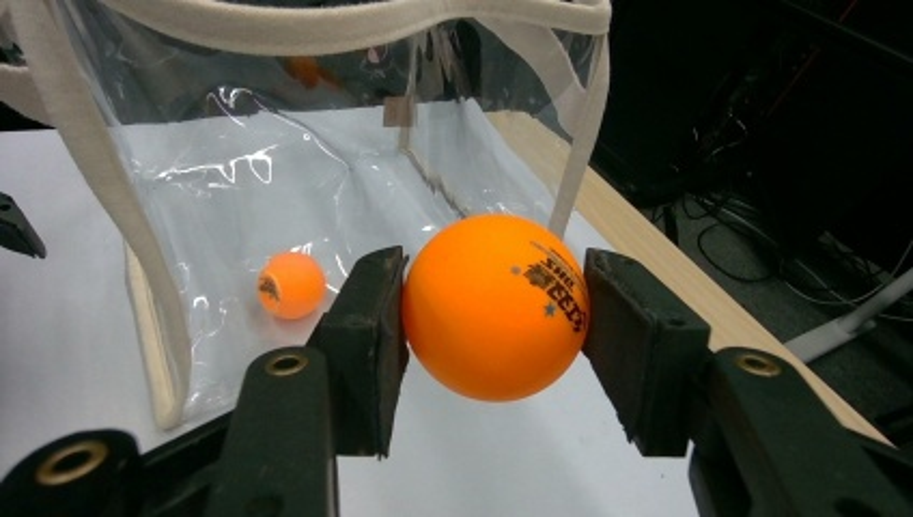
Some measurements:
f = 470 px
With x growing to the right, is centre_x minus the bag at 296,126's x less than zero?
no
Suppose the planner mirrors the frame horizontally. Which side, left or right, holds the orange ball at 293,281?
right
